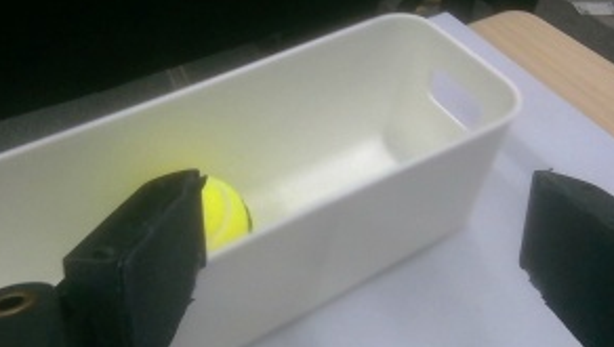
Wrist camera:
- distance to the point at (598, 135) minus distance to the point at (200, 339): 0.114 m
- the point at (171, 49) depth value: 1.181 m
- depth of the yellow ball at (226, 211): 0.214 m
- camera-to-point at (76, 162) distance: 0.214 m
- nearer of the point at (259, 38) and the point at (257, 160): the point at (257, 160)
